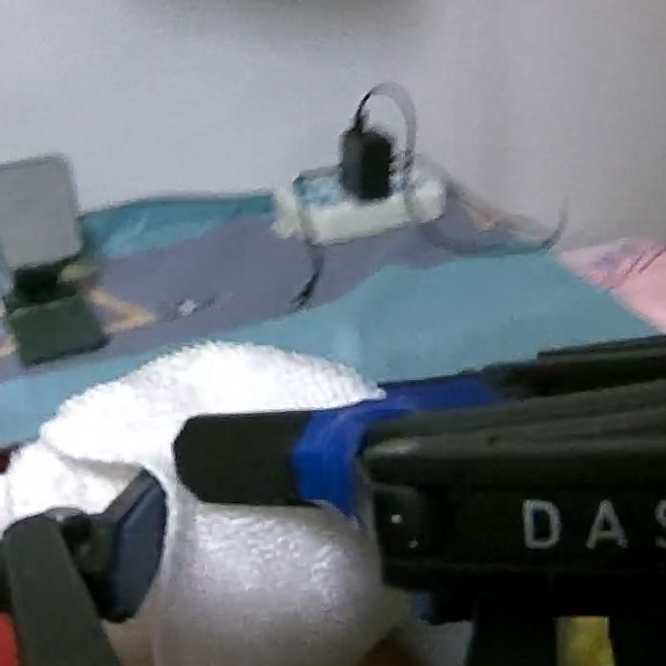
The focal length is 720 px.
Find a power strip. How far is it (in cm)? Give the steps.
Pixel: (333, 217)
Edge pixels: (275, 208), (444, 206)
Span in the image = √((444 - 275)² + (208 - 206)²) = 169 px
Physical span ≈ 16.6 cm
Distance from the camera = focal length × physical span / span in the image = 720 × 16.6 / 169 = 70.7 cm
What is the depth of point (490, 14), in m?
0.74
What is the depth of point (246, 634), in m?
0.14
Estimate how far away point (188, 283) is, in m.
0.59
